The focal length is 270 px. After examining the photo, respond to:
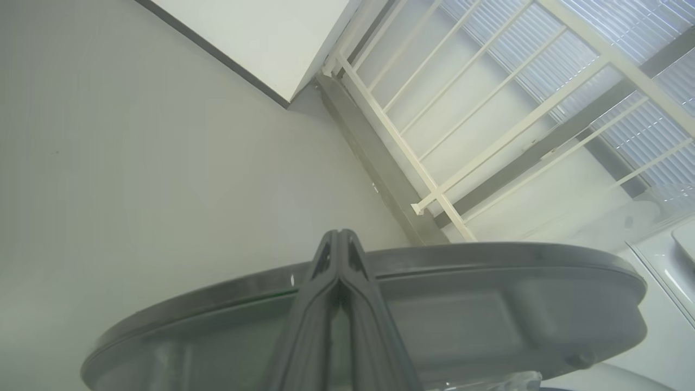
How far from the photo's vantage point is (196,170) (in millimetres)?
781

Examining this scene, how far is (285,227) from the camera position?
2.795 feet

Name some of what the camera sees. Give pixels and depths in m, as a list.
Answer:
- white railing (435,152): 1.150 m

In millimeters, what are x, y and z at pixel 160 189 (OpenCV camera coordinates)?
(-497, 2, 684)

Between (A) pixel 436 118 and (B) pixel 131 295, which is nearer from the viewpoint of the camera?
(B) pixel 131 295

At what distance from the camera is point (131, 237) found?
1.889 ft

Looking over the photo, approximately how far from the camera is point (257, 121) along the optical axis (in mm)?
1095

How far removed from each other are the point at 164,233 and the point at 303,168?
1.832 feet

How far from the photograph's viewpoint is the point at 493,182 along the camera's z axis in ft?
3.32

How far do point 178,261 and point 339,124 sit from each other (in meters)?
1.03

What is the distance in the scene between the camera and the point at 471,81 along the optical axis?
40.05 inches

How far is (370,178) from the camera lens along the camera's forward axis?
1.30 meters

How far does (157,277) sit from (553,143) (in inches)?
47.16

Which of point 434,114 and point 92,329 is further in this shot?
point 434,114

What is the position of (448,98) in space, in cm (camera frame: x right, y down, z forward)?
(40.9, -37.3, 108.5)

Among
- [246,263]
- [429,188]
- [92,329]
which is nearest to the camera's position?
[92,329]

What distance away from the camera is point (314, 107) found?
4.791 feet

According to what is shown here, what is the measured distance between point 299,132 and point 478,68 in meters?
0.78
